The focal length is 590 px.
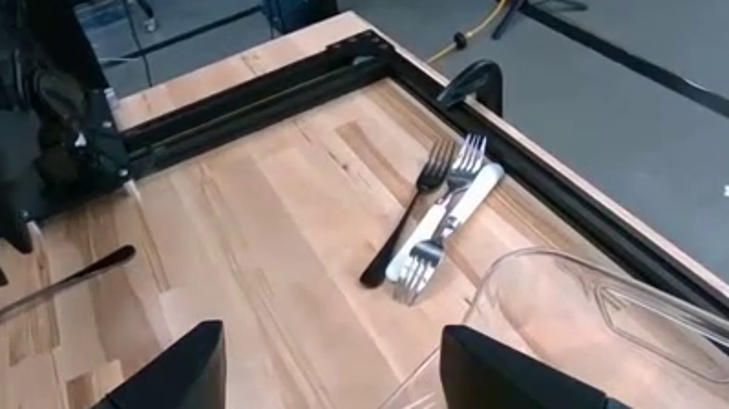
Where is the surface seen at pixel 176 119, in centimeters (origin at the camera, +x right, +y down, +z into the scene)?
(-21.2, -9.5, 65.1)

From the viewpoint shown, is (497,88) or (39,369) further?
(497,88)

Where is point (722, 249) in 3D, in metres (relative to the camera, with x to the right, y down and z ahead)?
(0.866, 0.113, 1.545)

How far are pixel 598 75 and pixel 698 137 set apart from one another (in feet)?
1.412

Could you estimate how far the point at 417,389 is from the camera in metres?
0.391

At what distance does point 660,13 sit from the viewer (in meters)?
2.420

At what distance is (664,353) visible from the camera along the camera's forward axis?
39.3 cm

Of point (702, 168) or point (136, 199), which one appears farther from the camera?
point (702, 168)

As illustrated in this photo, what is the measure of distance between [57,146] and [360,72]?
0.331 meters

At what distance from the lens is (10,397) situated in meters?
0.416

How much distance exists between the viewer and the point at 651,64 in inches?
85.51

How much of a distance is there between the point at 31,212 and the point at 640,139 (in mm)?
1765

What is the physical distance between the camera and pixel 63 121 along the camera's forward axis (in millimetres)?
530

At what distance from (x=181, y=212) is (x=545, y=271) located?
1.074 ft

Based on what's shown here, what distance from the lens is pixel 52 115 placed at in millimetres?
517

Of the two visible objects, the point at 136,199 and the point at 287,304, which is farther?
the point at 136,199

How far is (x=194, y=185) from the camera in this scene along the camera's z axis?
1.916 ft

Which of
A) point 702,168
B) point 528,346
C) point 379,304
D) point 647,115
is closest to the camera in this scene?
point 528,346

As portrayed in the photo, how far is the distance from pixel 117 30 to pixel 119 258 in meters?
2.855

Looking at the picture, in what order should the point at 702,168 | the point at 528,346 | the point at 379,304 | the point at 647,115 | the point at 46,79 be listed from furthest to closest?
1. the point at 647,115
2. the point at 702,168
3. the point at 46,79
4. the point at 379,304
5. the point at 528,346

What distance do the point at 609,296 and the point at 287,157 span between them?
1.047 feet

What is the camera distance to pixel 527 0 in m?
2.628

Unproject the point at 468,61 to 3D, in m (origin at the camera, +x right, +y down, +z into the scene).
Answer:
(0.385, -0.541, 2.352)
